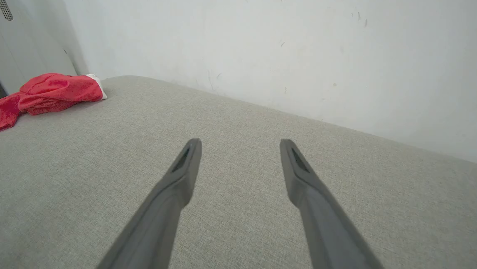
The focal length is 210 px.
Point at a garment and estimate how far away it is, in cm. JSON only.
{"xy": [40, 96], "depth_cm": 38.8}
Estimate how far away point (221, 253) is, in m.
0.204
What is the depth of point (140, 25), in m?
0.722
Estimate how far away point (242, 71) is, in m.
0.635
